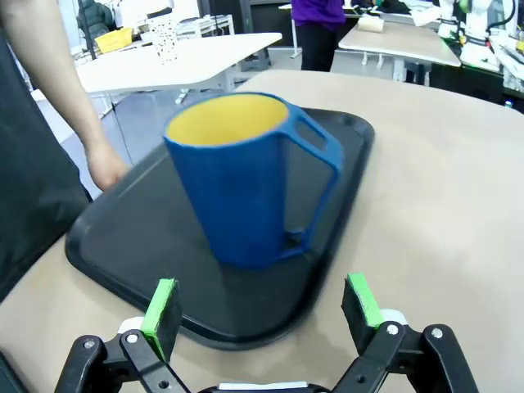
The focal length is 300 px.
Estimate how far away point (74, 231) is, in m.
0.273
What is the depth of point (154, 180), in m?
0.332
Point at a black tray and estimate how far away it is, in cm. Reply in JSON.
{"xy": [139, 235], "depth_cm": 26.7}
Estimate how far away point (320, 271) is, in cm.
20.8
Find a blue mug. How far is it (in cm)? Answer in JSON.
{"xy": [230, 186], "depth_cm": 16.8}
